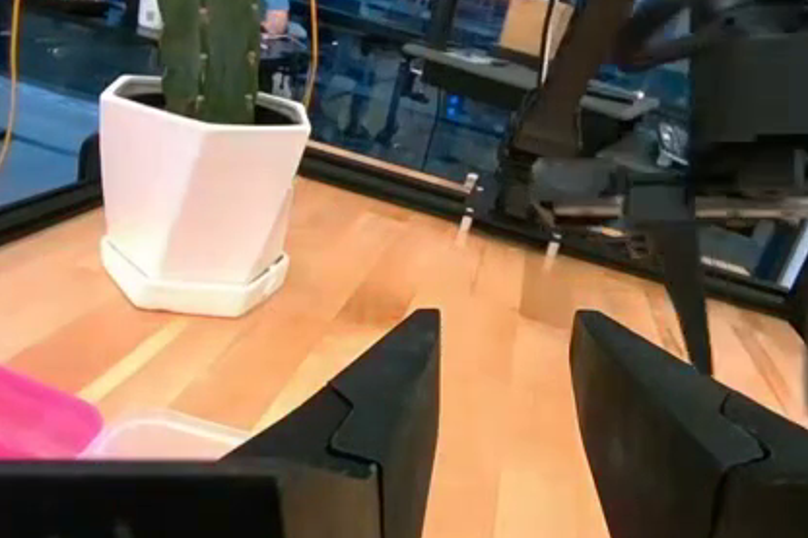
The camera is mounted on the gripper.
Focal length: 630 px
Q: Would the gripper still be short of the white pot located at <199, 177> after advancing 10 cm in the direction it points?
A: Yes
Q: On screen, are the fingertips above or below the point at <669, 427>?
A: Above
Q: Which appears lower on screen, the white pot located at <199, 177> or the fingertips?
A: The fingertips
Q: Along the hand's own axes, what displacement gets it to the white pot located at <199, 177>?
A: Left by 0.168 m; down by 0.044 m; forward by 0.278 m
